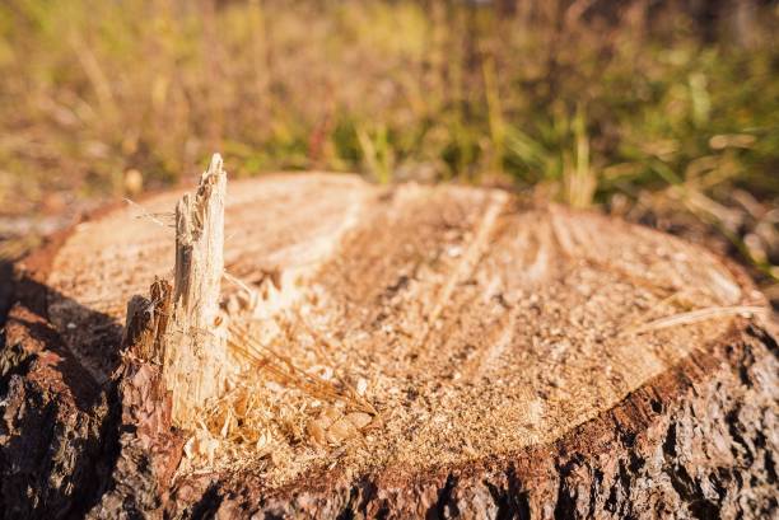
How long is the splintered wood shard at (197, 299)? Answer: 5.1 inches
